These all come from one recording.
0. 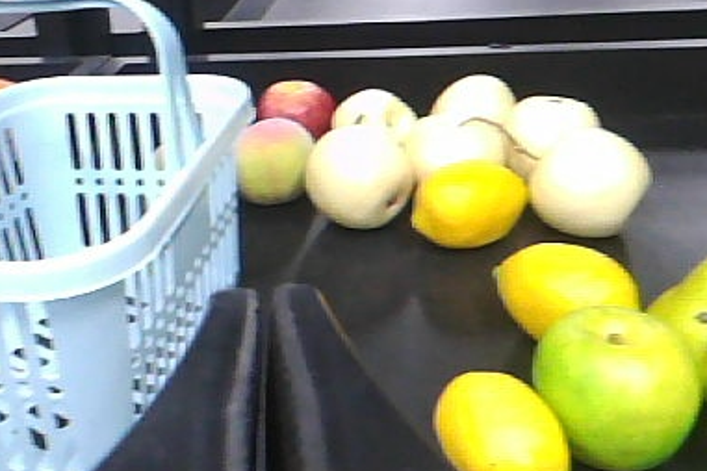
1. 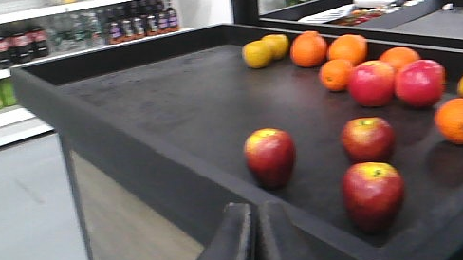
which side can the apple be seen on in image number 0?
Right
